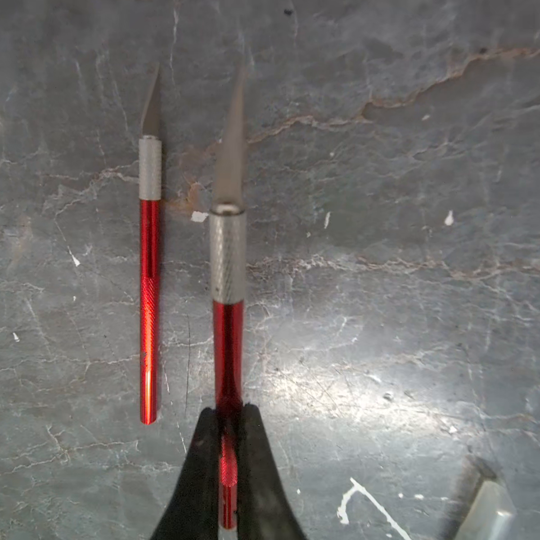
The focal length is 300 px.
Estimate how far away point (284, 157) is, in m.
0.105
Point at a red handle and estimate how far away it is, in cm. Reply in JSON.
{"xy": [148, 205], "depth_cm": 11.1}
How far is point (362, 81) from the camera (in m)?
0.096
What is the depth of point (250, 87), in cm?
10.1
